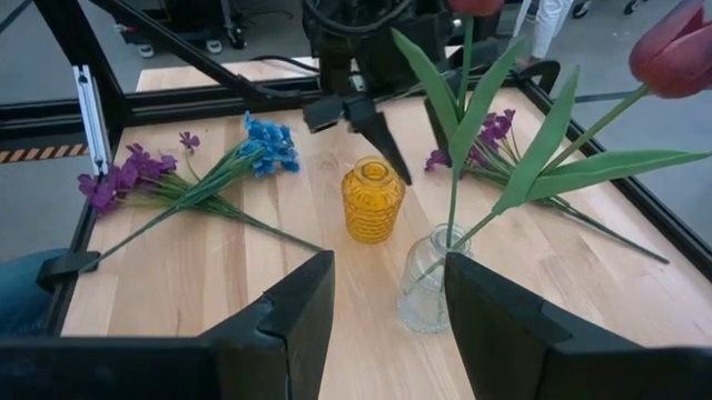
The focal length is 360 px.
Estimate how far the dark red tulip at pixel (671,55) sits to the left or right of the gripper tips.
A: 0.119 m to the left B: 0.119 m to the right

B

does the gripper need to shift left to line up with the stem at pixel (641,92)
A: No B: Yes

A

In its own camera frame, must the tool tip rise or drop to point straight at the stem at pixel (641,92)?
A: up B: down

A

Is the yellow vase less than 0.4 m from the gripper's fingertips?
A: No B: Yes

B

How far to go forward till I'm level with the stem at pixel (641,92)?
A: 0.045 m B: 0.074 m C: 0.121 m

B

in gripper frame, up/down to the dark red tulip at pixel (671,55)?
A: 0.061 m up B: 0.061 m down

A

